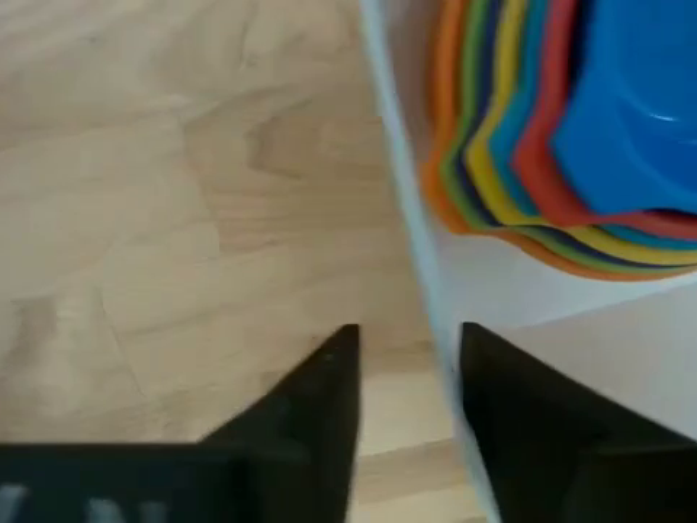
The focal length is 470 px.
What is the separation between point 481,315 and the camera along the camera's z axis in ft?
0.534

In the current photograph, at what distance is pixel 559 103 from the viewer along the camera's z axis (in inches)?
3.20

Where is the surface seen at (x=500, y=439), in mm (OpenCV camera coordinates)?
(26, 31, 80)

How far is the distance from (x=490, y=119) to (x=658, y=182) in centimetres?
3.3

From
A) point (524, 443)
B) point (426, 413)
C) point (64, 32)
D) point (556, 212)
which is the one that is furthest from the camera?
point (426, 413)

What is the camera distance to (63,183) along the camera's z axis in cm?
14.8

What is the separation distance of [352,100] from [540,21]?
6.8 centimetres

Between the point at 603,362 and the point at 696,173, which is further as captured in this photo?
the point at 603,362

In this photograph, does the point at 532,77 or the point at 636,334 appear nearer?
the point at 532,77

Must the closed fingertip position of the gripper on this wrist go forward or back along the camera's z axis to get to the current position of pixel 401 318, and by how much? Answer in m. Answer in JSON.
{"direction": "forward", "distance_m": 0.062}

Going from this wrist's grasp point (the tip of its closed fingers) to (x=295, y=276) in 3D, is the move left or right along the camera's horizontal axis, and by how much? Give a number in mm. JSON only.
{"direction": "left", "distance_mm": 32}

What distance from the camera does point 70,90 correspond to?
13.9cm

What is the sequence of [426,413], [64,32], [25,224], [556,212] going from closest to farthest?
[556,212] < [64,32] < [25,224] < [426,413]

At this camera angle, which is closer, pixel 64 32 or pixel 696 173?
pixel 696 173

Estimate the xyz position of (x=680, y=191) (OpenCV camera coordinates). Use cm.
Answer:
(5.6, -1.2, 7.7)

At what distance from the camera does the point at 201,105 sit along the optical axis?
0.141 metres

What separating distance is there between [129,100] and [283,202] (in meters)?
0.054

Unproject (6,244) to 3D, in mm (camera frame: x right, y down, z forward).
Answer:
(-112, -5, 155)

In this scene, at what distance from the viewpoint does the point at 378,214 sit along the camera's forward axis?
0.156 metres

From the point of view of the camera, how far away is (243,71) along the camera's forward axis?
138 mm

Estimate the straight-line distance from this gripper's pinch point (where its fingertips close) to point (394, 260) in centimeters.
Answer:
5.7

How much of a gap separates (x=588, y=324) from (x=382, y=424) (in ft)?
0.286

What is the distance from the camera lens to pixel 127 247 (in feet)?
0.515

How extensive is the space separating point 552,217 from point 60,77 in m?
0.139

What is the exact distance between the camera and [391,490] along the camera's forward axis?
0.202 meters

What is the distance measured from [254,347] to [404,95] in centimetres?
10.1

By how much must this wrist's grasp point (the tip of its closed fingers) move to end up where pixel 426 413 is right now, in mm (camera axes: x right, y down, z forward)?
(18, 41, 78)
